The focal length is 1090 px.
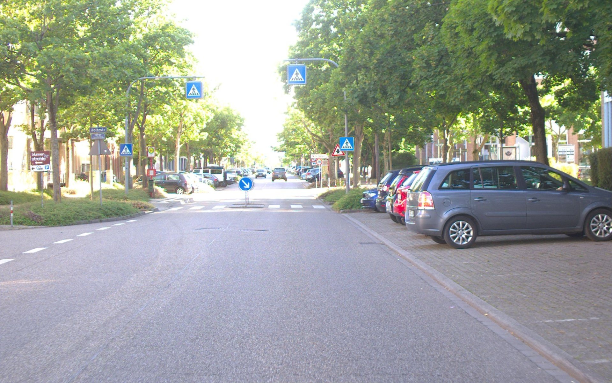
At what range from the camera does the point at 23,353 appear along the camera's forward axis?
955 cm

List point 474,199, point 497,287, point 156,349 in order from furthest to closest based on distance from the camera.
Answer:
point 474,199 > point 497,287 > point 156,349

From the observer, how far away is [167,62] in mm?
60967

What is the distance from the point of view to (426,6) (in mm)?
38862

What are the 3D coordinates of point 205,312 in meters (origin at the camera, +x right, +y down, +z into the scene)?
(-1.10, 1.38, 12.13)

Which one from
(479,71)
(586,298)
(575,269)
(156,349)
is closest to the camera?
(156,349)

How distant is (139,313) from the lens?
473 inches

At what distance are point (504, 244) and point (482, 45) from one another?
5.05 metres

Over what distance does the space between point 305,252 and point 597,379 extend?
42.1 ft

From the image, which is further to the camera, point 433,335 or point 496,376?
point 433,335

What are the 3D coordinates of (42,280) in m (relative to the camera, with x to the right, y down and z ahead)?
(-4.02, 1.41, 16.79)

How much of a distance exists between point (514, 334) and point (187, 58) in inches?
2033

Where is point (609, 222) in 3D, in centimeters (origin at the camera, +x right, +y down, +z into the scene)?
(576, 66, 2059)

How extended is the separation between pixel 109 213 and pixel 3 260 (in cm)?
1736

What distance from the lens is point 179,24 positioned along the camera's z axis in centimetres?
5576

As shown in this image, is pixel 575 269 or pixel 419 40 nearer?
pixel 575 269

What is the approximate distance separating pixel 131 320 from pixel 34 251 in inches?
493

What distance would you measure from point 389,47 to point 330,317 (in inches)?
963

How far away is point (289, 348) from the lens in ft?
31.2

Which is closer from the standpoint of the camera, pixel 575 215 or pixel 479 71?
pixel 575 215

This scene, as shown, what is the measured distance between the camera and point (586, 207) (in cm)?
2049

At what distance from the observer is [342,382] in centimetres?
805

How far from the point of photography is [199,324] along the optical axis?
11057 mm
